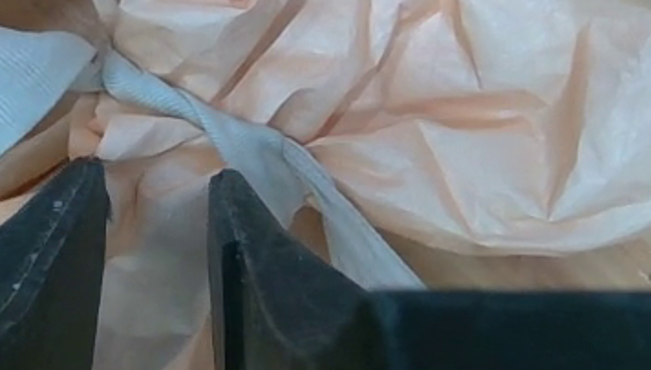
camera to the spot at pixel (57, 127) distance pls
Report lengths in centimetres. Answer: 14.4 centimetres
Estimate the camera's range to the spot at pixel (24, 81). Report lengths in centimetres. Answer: 12.9 centimetres
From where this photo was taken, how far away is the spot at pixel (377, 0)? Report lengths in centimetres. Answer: 16.0 centimetres
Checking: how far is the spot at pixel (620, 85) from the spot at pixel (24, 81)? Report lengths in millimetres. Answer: 114 millimetres
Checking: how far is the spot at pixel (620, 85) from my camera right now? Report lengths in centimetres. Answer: 16.4 centimetres
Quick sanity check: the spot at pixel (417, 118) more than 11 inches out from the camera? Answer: no
